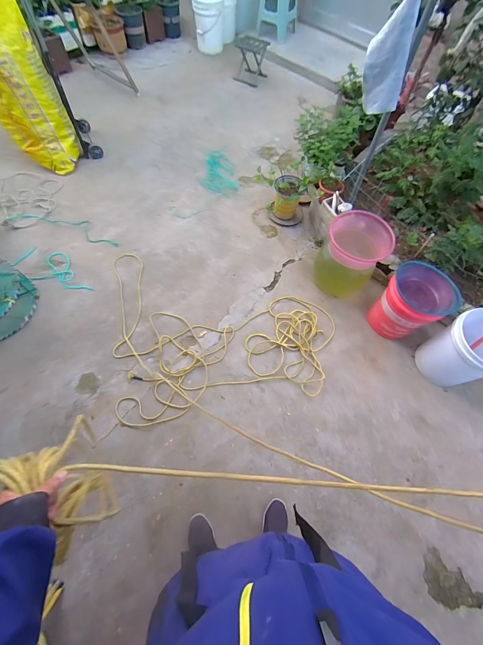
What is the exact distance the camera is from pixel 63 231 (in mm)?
1890

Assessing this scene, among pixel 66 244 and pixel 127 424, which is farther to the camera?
pixel 66 244

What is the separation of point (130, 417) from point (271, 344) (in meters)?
0.817

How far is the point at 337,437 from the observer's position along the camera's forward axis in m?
1.353

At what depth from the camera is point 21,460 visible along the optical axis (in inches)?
17.23

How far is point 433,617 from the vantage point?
3.525 feet

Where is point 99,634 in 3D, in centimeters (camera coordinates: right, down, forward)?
(-54.7, 120.0, 104.3)

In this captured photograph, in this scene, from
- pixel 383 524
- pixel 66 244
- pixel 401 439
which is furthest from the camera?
pixel 66 244

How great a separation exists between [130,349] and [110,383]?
0.652 feet

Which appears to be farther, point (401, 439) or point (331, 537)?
point (401, 439)

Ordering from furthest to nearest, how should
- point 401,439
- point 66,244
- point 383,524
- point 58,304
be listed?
point 66,244 > point 58,304 > point 401,439 > point 383,524

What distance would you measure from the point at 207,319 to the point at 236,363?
32.0 cm

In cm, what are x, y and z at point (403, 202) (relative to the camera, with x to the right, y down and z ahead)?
(117.4, -86.2, 198.5)

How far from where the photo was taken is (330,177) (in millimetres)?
1828

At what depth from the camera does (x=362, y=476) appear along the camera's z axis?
128.4cm

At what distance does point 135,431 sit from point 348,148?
231.5 cm

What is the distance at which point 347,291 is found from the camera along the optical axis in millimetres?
1655

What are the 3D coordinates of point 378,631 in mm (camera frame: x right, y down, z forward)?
(93, 209, 178)

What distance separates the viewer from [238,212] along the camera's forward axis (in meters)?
2.026

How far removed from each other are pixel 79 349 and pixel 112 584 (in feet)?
3.510

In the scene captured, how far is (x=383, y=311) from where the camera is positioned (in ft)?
4.996

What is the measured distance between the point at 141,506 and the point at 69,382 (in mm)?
709

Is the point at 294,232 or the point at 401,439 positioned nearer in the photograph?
the point at 401,439
